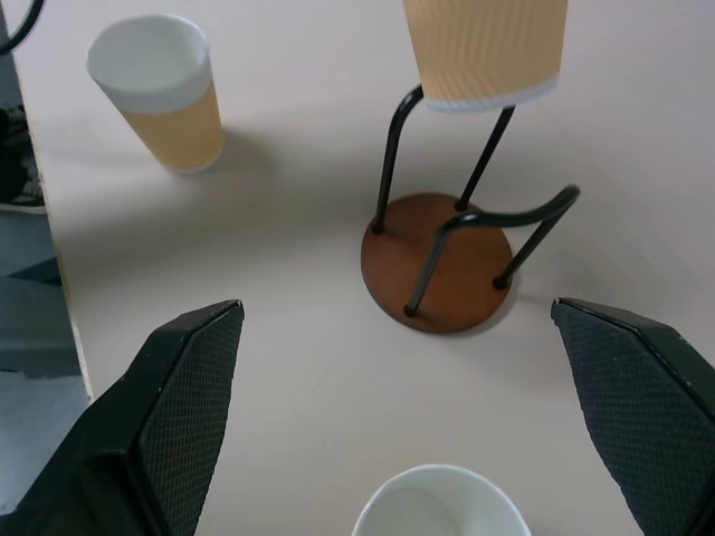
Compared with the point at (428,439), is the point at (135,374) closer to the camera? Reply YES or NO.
YES.

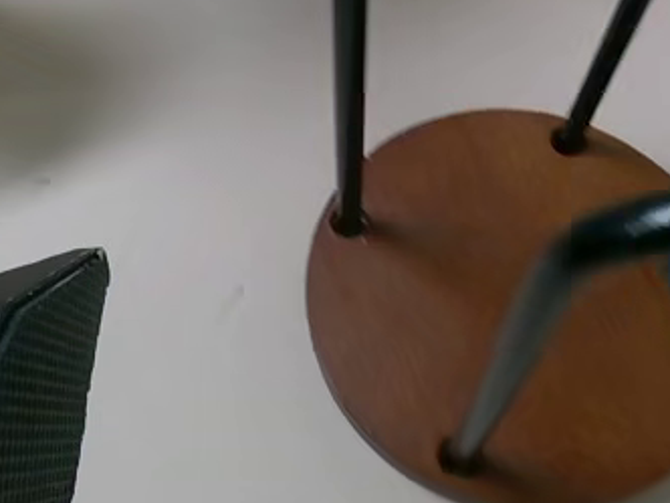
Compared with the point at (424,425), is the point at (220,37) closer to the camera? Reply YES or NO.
NO.

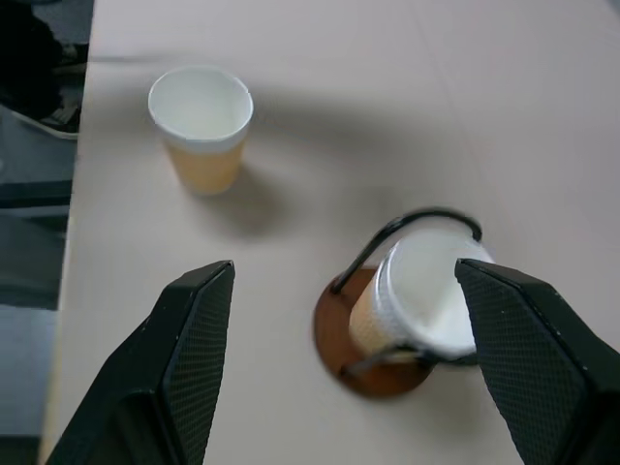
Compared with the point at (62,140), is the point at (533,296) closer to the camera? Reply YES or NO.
YES.

